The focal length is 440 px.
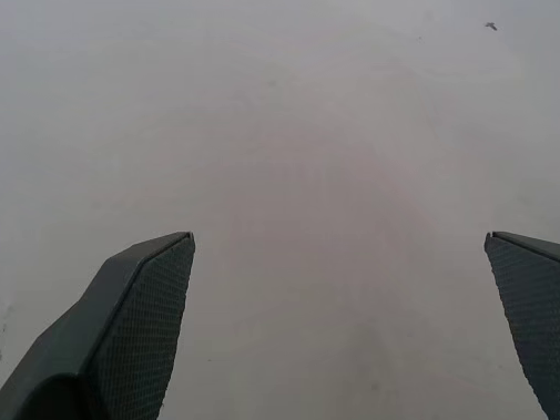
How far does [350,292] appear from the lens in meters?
0.14

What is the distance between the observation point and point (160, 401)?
79mm

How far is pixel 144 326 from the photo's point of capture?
72 millimetres

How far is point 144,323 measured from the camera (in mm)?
72

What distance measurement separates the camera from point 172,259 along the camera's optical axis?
90mm

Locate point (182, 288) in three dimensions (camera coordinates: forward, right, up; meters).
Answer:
(0.095, -0.021, -0.017)

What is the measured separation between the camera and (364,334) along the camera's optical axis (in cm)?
13.1

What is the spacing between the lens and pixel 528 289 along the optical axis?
8.2cm

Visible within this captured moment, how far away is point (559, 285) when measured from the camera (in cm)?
7.2

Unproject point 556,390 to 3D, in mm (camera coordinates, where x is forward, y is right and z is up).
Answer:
(72, 48, -31)

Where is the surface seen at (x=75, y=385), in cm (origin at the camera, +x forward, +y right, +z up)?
(5.7, -2.6, -2.3)

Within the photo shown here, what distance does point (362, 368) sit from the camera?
122 mm
